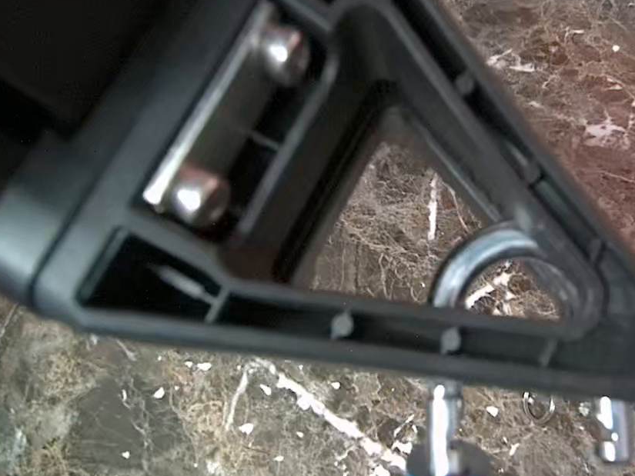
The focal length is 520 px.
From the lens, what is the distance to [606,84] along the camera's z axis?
352mm

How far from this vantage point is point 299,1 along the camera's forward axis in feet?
0.23

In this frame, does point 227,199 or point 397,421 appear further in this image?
point 397,421

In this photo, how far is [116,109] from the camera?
0.231ft

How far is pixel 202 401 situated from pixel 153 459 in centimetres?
3.9

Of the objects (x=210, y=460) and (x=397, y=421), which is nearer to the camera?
(x=397, y=421)

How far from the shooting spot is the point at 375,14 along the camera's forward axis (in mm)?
71

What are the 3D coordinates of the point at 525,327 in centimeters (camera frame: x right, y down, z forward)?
(2.9, 1.2, 6.7)

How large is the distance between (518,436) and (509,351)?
214mm

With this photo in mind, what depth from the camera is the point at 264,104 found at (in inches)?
3.00

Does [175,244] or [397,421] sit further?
[397,421]

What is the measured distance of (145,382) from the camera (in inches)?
14.49

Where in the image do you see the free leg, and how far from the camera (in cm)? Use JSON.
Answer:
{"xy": [614, 437], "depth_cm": 6.7}

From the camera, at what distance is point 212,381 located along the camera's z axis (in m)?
0.35

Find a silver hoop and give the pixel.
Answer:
(444, 420)

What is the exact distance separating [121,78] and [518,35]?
1.376ft

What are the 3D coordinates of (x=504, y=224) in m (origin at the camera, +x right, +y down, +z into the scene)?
(0.030, -0.002, 0.078)

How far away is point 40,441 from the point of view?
0.38 metres
